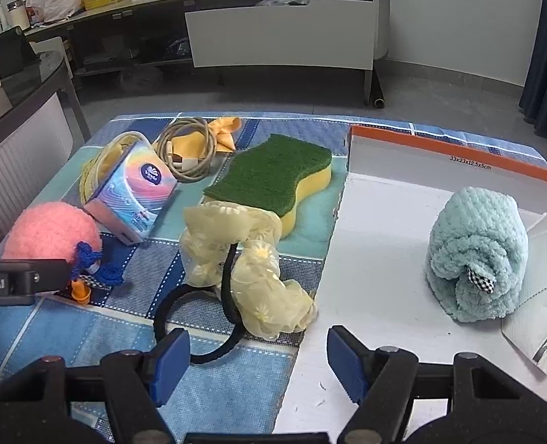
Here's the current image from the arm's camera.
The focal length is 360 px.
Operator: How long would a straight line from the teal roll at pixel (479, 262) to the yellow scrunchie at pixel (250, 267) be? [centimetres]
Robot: Best guess: 12.9 cm.
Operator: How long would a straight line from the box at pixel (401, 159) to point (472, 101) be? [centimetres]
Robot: Best guess: 135.8 cm.
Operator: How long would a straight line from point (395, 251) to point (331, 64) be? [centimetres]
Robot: Best guess: 99.2 cm.
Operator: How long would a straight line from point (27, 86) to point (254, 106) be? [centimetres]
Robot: Best guess: 88.8 cm.
